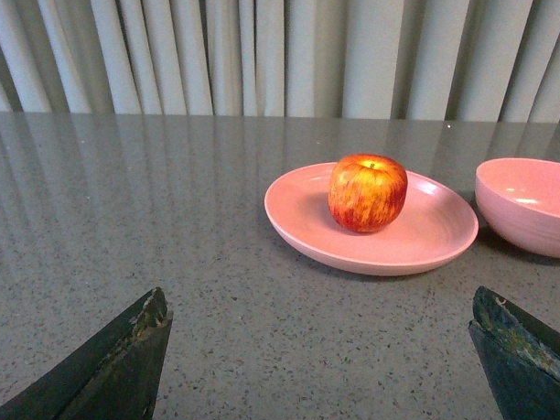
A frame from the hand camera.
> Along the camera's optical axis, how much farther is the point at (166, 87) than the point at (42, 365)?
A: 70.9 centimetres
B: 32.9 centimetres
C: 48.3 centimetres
C
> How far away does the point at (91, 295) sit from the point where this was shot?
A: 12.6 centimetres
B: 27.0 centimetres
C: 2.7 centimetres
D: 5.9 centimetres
B
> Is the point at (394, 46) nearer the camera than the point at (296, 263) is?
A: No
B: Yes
A
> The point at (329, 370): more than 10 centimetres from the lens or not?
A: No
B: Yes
B
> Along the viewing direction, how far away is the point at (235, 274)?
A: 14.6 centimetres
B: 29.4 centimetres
B
